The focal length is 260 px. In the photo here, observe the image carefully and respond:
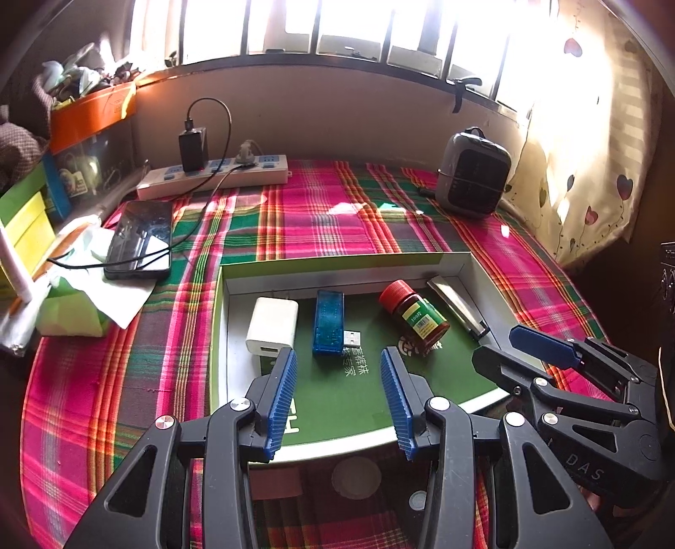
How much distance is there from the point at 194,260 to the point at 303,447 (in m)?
0.205

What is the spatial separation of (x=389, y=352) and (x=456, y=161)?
34.3 cm

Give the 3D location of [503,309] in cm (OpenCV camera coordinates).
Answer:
(15.5, 2.1, 20.5)

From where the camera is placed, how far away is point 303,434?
5.69 inches

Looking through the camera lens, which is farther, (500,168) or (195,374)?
(500,168)

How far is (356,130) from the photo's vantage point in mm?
462

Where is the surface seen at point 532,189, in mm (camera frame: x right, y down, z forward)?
(497, -247, 489)

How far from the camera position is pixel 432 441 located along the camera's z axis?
0.064 metres

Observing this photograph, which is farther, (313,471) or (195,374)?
(195,374)

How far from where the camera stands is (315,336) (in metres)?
0.181

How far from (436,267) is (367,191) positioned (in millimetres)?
200

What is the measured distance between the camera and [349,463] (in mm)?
123

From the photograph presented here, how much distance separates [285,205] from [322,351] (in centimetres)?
22.3

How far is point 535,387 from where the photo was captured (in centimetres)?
8.7

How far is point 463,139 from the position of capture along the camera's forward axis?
309 millimetres

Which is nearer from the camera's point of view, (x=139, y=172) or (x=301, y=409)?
(x=301, y=409)

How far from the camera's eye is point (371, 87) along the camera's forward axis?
15.79 inches

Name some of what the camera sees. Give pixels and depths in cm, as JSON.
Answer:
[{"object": "tray", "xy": [220, 321], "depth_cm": 16.9}, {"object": "power strip", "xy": [238, 179], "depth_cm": 34.9}, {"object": "phone", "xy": [139, 241], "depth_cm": 22.0}, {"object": "white charger", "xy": [270, 327], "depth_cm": 17.5}, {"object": "blue USB stick", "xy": [328, 323], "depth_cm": 18.9}]
